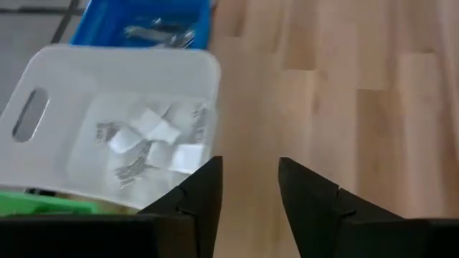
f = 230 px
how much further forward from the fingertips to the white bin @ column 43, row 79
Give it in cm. 14.2 centimetres in the pointing direction.
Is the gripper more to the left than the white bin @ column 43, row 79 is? Nope.
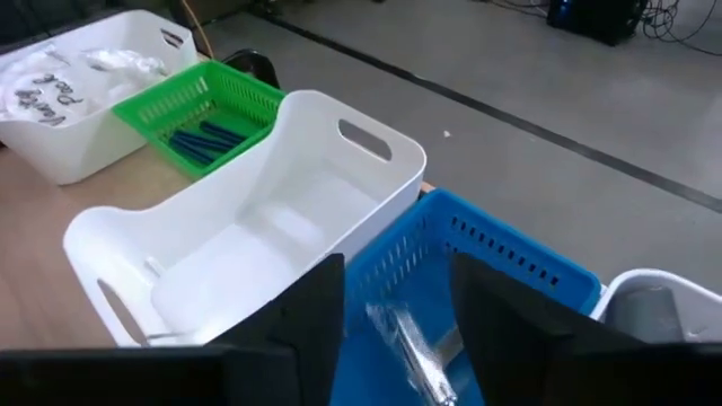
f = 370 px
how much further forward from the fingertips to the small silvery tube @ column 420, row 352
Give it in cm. 8.4 centimetres in the pointing direction.
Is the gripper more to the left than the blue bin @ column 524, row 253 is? Yep.
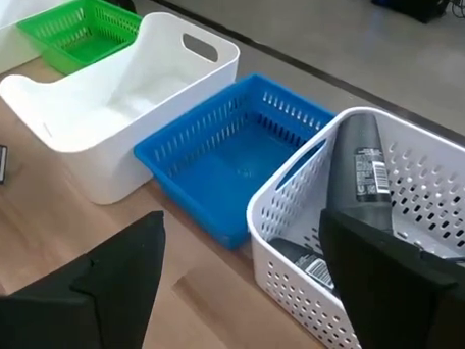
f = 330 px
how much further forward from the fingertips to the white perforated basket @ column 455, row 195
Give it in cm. 11.8 centimetres in the pointing direction.
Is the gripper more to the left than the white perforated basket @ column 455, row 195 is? Yep.
